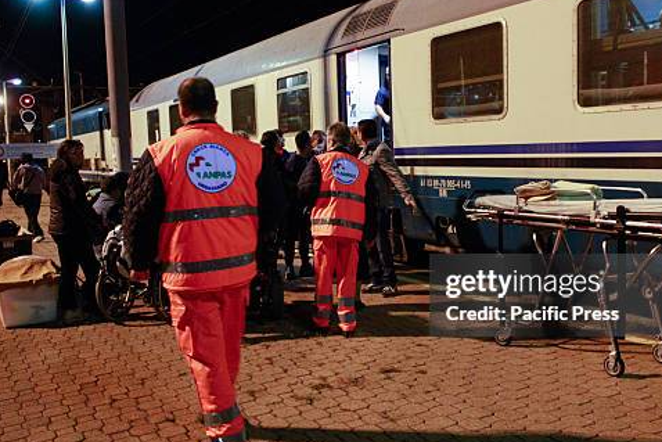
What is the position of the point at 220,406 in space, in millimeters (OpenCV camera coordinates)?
(-536, 905, 3605)

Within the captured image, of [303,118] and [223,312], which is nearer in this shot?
[223,312]

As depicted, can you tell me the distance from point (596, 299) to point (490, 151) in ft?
5.56

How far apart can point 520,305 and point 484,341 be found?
0.88 m

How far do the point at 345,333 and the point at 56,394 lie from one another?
2.23m

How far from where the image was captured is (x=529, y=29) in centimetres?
639

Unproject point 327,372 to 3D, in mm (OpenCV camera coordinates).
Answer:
(-23, 1061, 5167)

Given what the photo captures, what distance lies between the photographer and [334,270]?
22.0ft

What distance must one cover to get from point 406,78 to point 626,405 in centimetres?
477

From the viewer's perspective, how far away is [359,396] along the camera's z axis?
4.65 metres

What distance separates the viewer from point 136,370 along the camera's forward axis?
539 centimetres

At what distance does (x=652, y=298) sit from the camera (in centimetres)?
494

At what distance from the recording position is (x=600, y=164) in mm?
5878

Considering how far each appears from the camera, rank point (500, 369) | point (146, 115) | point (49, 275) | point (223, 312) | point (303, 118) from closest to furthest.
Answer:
point (223, 312) → point (500, 369) → point (49, 275) → point (303, 118) → point (146, 115)

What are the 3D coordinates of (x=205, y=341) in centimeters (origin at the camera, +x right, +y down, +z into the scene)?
(-61, 59, 359)

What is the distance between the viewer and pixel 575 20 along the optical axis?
597 centimetres

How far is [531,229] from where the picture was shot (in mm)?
5961

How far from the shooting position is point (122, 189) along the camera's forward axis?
6995 millimetres

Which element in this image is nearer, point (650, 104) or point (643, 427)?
point (643, 427)

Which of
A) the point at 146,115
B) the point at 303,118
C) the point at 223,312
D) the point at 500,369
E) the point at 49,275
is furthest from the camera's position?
the point at 146,115

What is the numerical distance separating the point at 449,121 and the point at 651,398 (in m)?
3.90

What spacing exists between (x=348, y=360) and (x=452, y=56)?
11.8 ft

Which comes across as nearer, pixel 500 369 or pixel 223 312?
pixel 223 312
